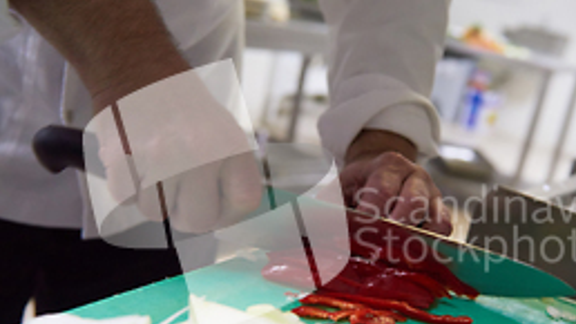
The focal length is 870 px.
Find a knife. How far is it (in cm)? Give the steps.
Position in the image: (369, 229)
Opposite edges: (34, 139), (574, 291)
Size in pixels = √((574 − 34)² + (291 − 139)²) = 561 px
Actual size ≈ 35.6 cm
Depth = focal length × actual size ÷ size in pixels = 870 × 35.6 ÷ 561 = 55.2 cm
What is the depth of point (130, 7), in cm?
44.8
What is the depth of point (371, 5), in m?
0.671
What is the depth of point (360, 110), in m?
0.630
